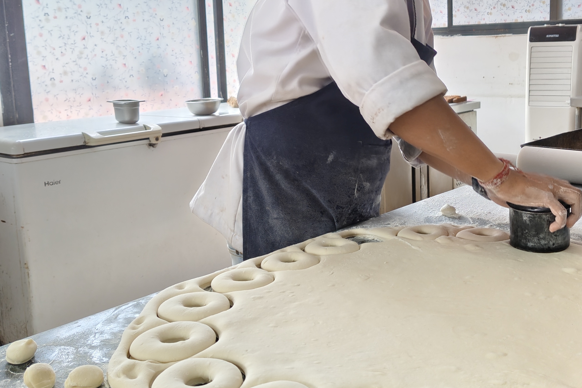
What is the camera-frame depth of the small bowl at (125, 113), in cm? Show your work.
Edge pixels: (107, 103), (139, 103)
Physical size parallel to the image plane ≈ 13.3 cm
Size in pixels = 139 - 107 = 32 px
Focal length ≈ 660 px
Depth = focal length × physical size / size in pixels = 660 × 13.3 / 32 = 274.3 cm
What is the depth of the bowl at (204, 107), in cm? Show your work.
Edge pixels: (185, 104), (223, 100)
Physical size parallel to the image plane ≈ 17.0 cm
Size in pixels = √((223 - 185)² + (104 - 100)²) = 38 px
Depth = focal length × physical size / size in pixels = 660 × 17.0 / 38 = 295.3 cm
